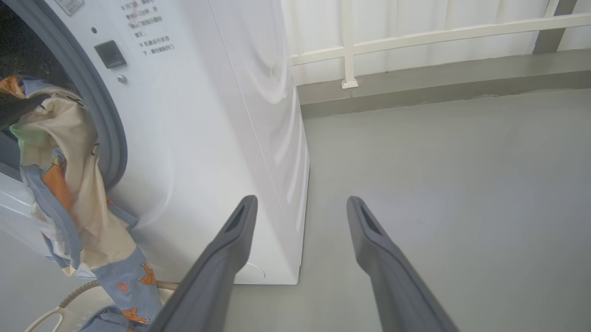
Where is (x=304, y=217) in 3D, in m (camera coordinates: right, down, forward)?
(0.018, 0.088, 0.602)

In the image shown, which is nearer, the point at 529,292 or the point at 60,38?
the point at 60,38

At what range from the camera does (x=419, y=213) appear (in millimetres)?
563

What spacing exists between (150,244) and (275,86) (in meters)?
0.368

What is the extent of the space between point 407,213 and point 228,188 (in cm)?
47.1

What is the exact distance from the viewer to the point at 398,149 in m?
0.767

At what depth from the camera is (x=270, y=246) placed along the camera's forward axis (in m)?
0.372

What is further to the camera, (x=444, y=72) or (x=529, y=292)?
(x=444, y=72)

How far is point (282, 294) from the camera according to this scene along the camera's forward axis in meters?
0.492

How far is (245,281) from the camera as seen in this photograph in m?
0.499

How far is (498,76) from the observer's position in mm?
861

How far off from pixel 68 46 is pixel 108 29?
0.182ft

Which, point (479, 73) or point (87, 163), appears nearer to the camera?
point (87, 163)

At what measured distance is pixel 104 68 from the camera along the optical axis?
217 millimetres

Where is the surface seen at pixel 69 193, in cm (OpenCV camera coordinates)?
(-31.0, 1.2, 29.7)

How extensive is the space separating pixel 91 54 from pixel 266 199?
0.239m

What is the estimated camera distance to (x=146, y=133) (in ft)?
0.848

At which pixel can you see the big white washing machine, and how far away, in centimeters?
(208,115), 21.5 centimeters
